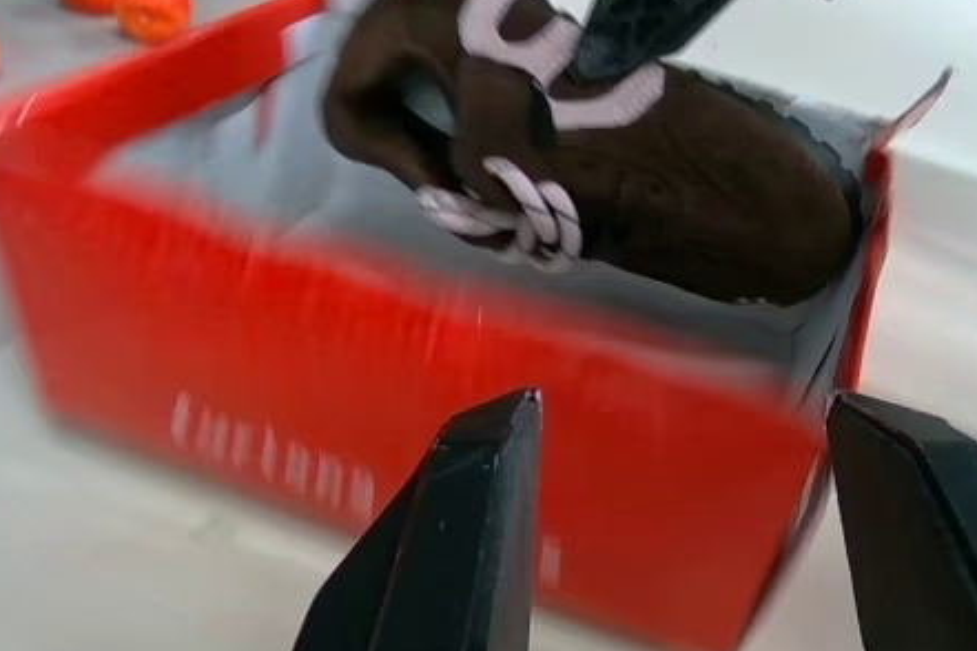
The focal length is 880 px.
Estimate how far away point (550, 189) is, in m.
0.201
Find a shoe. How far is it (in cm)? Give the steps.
Position in the image: (650, 176)
Edges: (349, 37), (825, 283)
Size in the image = √((825 − 349)² + (283 − 37)²) = 536 px
True size ≈ 12.8 cm
Distance from the camera = focal length × true size / size in the image = 880 × 12.8 / 536 = 21.0 cm
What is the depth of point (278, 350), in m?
0.176
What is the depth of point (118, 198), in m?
0.167
